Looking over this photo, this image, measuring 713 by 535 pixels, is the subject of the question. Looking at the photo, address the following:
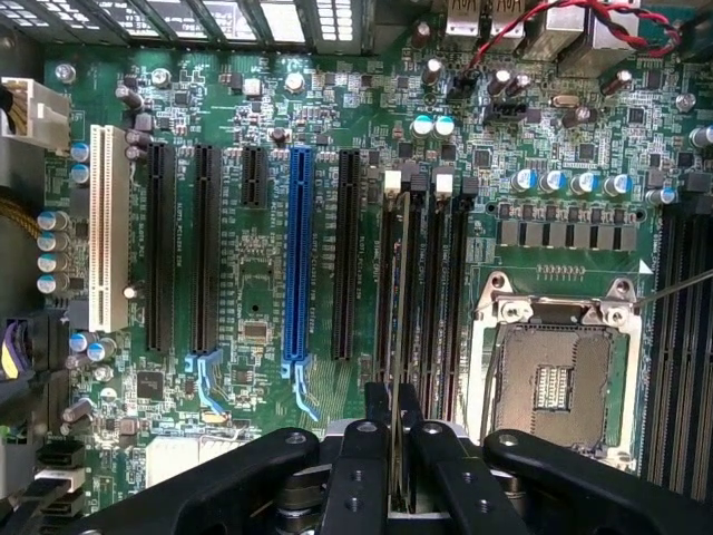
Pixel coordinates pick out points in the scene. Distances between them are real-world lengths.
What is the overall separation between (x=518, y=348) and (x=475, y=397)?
0.096 feet

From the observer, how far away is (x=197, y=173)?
184 mm

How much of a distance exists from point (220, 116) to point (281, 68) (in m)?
0.034

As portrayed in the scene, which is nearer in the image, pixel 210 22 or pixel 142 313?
pixel 210 22

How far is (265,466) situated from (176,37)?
6.93 inches

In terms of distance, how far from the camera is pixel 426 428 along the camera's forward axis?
11.3cm

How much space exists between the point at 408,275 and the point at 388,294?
0.040 feet

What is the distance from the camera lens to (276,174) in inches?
7.60

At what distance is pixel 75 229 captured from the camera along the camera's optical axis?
7.60 inches

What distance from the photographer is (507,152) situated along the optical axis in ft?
0.629

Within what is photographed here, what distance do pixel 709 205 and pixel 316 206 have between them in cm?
16.0

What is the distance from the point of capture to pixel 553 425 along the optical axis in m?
0.197

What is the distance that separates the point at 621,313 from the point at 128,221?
219 millimetres

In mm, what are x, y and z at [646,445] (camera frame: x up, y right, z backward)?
(-80, 134, -199)

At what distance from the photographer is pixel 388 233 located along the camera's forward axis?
191mm

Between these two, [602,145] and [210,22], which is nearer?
[210,22]

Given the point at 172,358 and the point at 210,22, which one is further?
the point at 172,358

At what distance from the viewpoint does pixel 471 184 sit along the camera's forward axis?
174 mm

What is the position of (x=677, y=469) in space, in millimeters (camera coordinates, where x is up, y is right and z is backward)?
(-90, 147, -198)

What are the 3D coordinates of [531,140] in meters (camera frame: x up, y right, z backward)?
(0.058, 0.077, -0.192)

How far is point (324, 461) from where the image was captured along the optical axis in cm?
10.4
